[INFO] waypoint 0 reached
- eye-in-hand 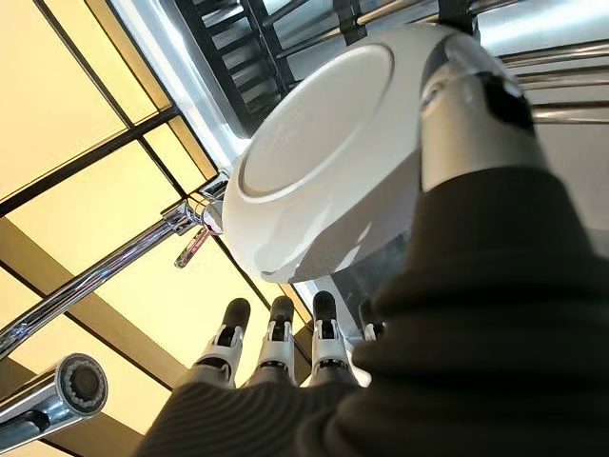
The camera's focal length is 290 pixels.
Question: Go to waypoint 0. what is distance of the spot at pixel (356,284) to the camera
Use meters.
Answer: The spot at pixel (356,284) sits about 0.600 m away.

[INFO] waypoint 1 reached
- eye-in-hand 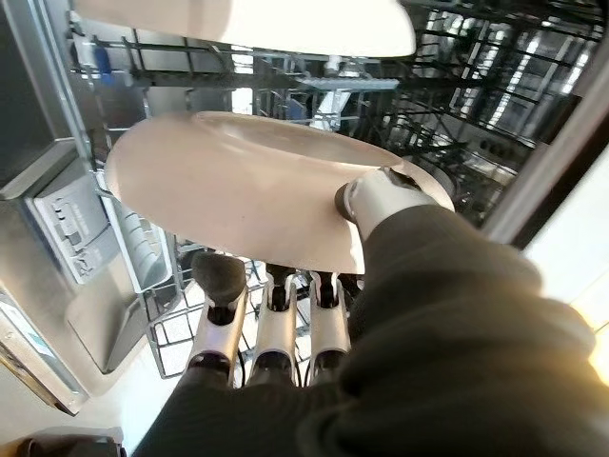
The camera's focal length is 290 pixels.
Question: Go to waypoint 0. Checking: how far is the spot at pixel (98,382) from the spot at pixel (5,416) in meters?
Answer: About 0.051 m, straight-line.

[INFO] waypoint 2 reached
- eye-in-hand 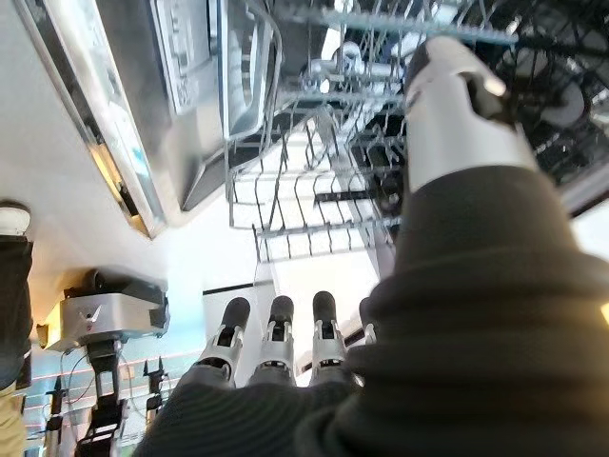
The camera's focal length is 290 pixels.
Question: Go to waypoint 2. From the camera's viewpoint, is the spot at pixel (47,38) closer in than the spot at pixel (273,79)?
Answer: Yes.

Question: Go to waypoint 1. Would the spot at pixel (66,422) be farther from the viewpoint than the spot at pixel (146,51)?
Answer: Yes.

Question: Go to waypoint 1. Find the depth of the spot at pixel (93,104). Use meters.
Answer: Estimated at 0.238 m.

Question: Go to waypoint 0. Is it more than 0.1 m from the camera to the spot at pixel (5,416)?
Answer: Yes.

